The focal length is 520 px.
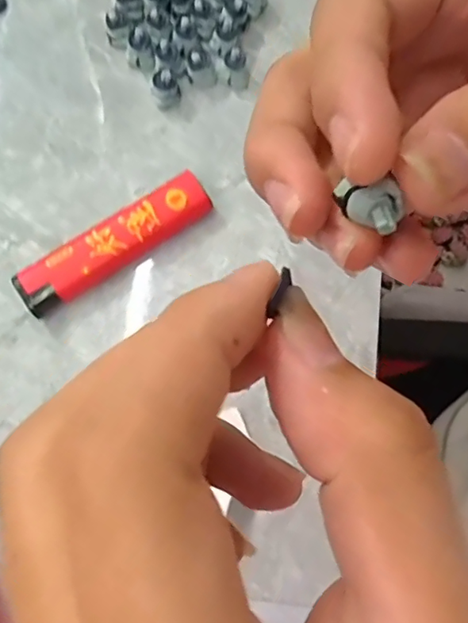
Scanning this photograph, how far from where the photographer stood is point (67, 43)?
21.7cm

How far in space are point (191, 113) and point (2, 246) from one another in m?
0.09

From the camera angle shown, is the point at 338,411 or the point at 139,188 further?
the point at 139,188

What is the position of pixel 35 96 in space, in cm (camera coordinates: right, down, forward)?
(-8.2, -8.9, 21.2)

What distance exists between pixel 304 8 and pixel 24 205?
14.7cm

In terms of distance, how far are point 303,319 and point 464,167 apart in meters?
0.04

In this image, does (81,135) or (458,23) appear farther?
(81,135)

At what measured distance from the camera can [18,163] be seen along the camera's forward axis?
207mm

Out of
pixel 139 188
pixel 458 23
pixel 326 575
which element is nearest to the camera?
pixel 458 23

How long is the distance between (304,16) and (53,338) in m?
0.17

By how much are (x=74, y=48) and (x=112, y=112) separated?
34 mm

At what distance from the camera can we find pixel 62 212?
0.20m

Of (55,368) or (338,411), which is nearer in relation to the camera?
(338,411)

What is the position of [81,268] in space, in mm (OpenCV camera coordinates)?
(-56, -16, 189)

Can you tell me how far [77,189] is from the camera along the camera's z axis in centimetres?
20.6

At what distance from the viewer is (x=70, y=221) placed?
20.4 cm

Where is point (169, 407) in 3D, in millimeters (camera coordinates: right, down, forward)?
(-8, 11, 63)

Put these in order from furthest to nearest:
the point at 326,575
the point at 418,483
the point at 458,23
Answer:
the point at 326,575, the point at 458,23, the point at 418,483

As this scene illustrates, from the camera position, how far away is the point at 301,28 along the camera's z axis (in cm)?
22.2

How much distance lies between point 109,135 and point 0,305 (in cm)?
8.0

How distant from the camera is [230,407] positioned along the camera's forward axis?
0.19m

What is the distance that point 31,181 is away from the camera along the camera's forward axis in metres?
0.21

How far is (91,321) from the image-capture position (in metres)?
0.20
